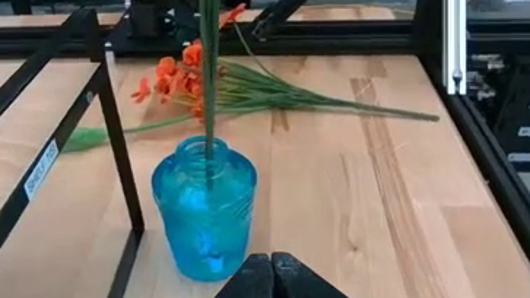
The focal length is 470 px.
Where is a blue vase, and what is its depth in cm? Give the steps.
Pixel: (202, 189)
Endpoints: (156, 203), (252, 215)
Size in the image = √((252 − 156)² + (215 − 203)²) = 97 px
Physical size ≈ 6.6 cm
Depth = focal length × physical size ÷ size in the image = 470 × 6.6 ÷ 97 = 32.0 cm
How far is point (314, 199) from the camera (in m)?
0.416
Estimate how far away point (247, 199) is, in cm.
31.7
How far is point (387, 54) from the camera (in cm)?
63.5
